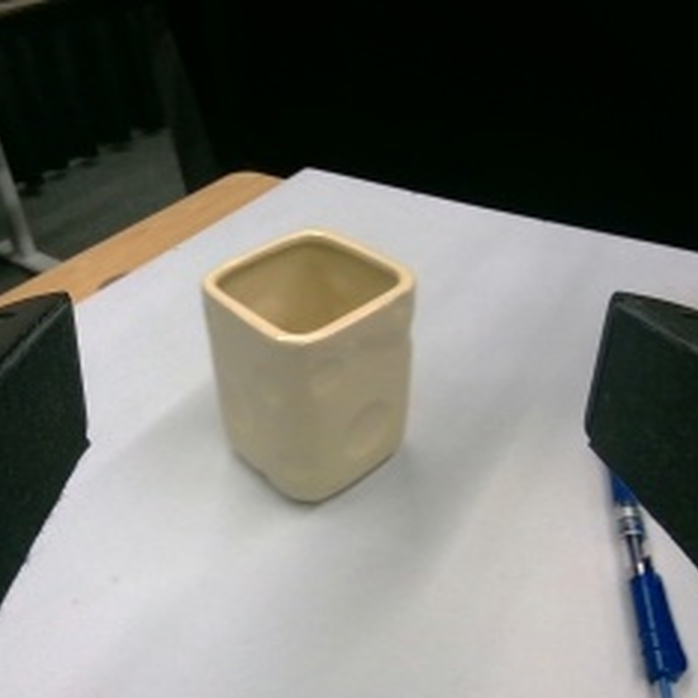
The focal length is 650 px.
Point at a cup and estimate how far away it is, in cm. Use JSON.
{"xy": [311, 299], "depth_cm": 35.3}
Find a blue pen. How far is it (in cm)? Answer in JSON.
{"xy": [657, 633], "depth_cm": 25.5}
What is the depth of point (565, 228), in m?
0.539
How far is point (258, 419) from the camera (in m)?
0.311
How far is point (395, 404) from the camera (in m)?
0.324
